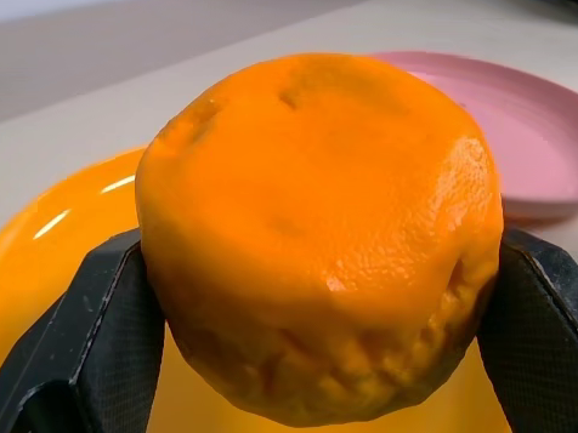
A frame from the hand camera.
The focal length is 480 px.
- Can you tell if the surface at (20, 318) is closer to the camera than the orange-yellow blocky toy food at pixel (319, 235)? Yes or no?
- no
- Looking at this photo, what's the depth of the surface at (481, 244)?
- 7.6 centimeters
- The surface at (352, 61) or the surface at (310, 280): which one is farther away from the camera?
- the surface at (352, 61)
- Not the pixel distance, the real one: how far is the surface at (508, 258) from the orange-yellow blocky toy food at pixel (319, 235)?
- 3.4 centimeters
- camera to the surface at (564, 263) distance pls
- 7.5 centimeters
- What's the camera's distance to the surface at (522, 317)?
- 7.6 centimeters
- Determine the distance from the surface at (20, 318) to the surface at (522, 317).
- 16.0 centimeters
- camera to the surface at (508, 258) distance pls
- 8.0 centimeters
